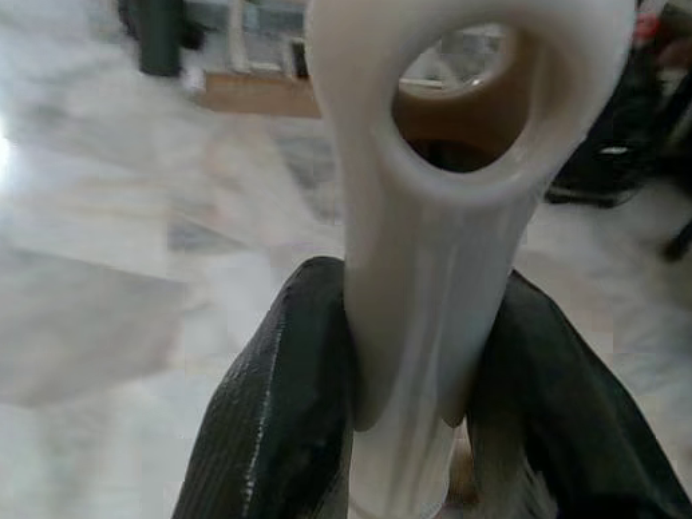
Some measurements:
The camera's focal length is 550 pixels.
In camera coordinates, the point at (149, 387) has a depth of 92.9 centimeters.
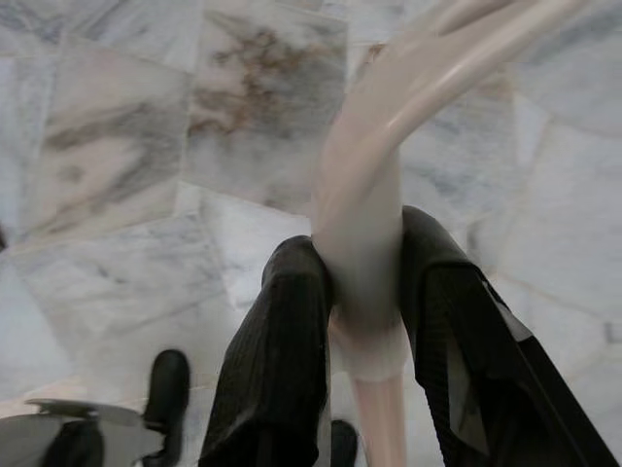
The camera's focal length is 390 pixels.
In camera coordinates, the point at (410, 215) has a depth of 8.8 centimeters.
